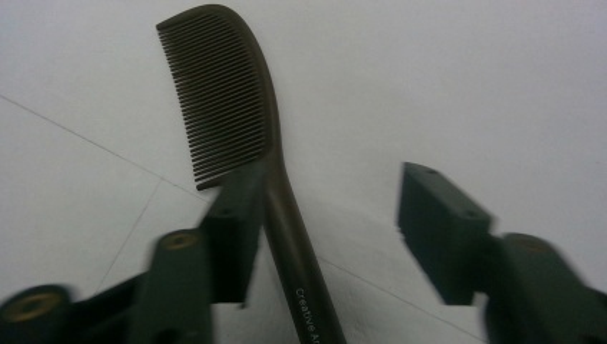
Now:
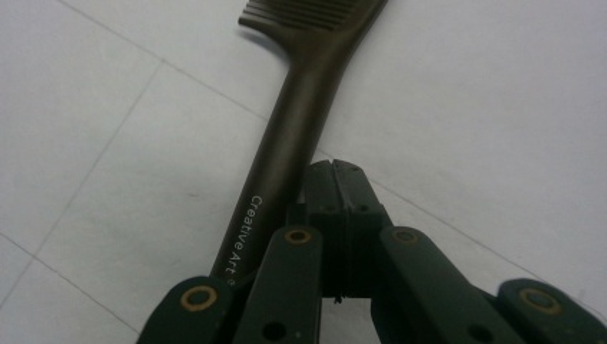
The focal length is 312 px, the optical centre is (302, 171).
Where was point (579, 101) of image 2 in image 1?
[472, 189]
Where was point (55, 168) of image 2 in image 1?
[79, 271]
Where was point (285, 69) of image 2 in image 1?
hidden
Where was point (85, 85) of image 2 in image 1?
[101, 201]
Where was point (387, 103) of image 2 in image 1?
[334, 201]
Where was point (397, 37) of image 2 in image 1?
[338, 150]
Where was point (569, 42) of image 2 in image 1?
[460, 146]
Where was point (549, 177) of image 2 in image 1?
hidden
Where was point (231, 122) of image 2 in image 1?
hidden
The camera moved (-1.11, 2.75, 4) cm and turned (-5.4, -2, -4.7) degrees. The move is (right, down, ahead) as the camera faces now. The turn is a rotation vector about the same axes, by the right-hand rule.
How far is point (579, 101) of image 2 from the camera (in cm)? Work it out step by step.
Same point in image 1: (472, 189)
Lens distortion: small
With the camera's turn undone = (472, 189) rotated by (5.4, 2, 4.7) degrees = (485, 174)
Shift in x = 485 - 579 = -94 px
Pixels from centre = 485 - 302 = 183 px
Depth = (focal length · move right - pixels from centre · move ahead) / shift = (312 · (-1.11) - 183 · 4) / (-94) = (-346.32 - 732) / (-94) = -1078.32 / (-94) = 11.5 cm
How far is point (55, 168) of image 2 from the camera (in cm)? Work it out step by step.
Same point in image 1: (79, 271)
Lens distortion: small
With the camera's turn undone = (79, 271) rotated by (5.4, 2, 4.7) degrees = (94, 220)
Shift in y = 220 - 168 = 52 px
Pixels from centre = 220 - 171 = 49 px
Depth = (focal length · move down - pixels from centre · move ahead) / shift = (312 · 2.75 - 49 · 4) / 52 = (858 - 196) / 52 = 662 / 52 = 12.7 cm
